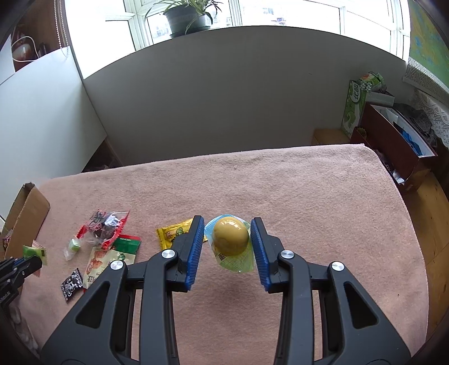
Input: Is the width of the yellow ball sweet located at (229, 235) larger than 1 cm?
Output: yes
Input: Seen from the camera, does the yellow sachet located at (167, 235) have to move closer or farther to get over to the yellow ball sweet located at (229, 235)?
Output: closer
